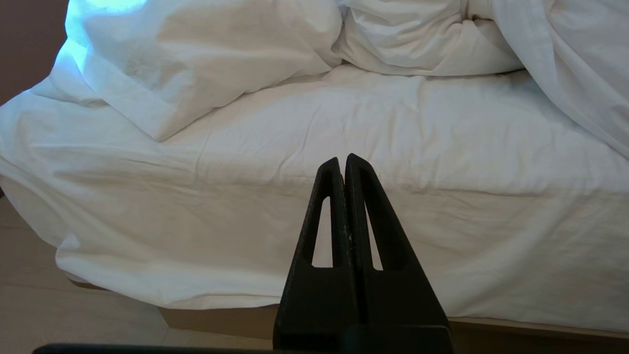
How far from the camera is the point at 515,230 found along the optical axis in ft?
1.307

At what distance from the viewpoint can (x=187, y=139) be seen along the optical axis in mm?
437

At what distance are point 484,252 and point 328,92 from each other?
11.95 inches

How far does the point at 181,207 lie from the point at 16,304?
2.622 feet

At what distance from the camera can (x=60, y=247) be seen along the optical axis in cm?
58.2

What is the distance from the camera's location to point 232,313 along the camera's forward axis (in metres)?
0.676

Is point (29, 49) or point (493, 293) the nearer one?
point (493, 293)

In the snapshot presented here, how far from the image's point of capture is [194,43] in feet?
1.435

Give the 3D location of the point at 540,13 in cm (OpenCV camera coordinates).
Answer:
(28.8, -20.9, 42.2)

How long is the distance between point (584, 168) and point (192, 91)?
0.482 metres

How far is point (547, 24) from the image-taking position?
423mm

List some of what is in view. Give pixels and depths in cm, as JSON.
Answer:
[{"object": "duvet", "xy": [202, 61], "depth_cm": 43.4}, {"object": "bare mattress sheet", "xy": [344, 127], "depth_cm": 43.1}]

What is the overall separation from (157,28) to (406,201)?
0.397 m

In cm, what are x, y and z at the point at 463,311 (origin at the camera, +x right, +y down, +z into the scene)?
(21.3, 19.3, 46.8)

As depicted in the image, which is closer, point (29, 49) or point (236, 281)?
point (236, 281)

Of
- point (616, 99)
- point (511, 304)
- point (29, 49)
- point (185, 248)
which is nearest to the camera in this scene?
point (616, 99)

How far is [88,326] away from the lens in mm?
822

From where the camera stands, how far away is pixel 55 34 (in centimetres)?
131.0
